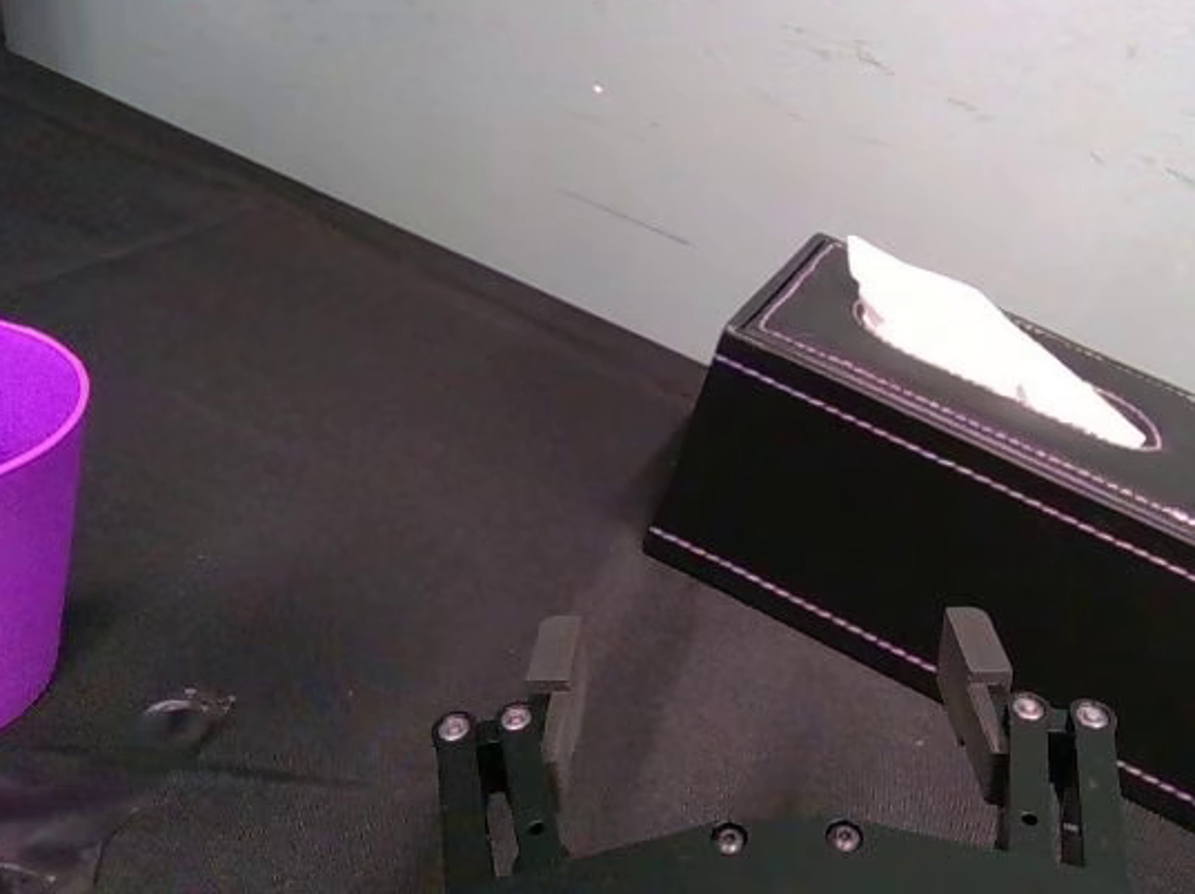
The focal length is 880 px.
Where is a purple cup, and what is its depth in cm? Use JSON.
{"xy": [21, 497], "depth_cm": 16.4}
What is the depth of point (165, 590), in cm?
24.1
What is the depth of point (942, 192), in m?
0.627
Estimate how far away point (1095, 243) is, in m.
0.606
